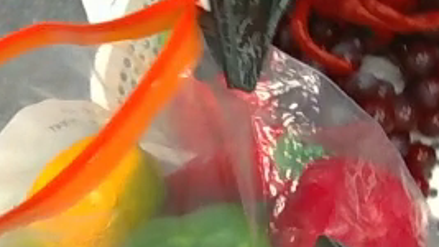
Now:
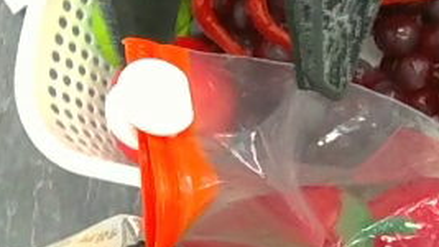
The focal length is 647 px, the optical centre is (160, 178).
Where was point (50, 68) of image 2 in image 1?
[122, 71]
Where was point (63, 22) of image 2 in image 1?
hidden
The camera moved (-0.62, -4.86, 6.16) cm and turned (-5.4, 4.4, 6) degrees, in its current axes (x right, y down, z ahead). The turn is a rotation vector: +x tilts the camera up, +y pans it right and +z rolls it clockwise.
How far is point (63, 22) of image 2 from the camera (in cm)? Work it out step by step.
Match in image 1: hidden, so can't triangulate
Estimated depth ~ 40.9 cm
